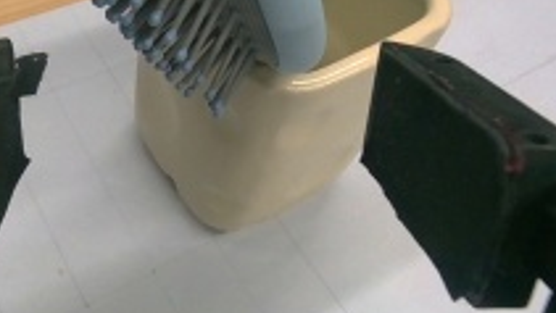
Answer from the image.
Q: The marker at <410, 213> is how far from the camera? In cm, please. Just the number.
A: Marker not visible
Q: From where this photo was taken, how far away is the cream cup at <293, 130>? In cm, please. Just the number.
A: 17.7
